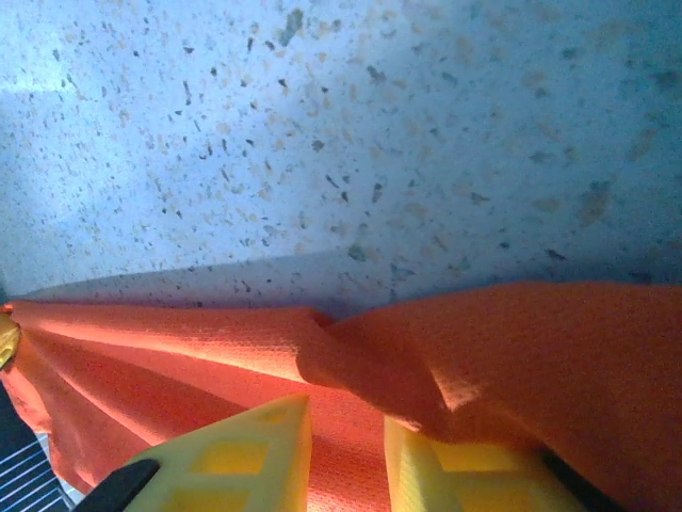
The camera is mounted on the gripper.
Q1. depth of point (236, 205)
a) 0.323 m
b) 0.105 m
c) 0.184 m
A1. b

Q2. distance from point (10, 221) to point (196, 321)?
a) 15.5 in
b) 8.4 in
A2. b

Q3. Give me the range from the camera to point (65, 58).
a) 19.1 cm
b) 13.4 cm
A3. b

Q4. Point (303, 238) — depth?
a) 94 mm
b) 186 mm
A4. a

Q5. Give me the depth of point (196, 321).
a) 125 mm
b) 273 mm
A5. a

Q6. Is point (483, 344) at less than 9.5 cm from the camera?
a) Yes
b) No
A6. a

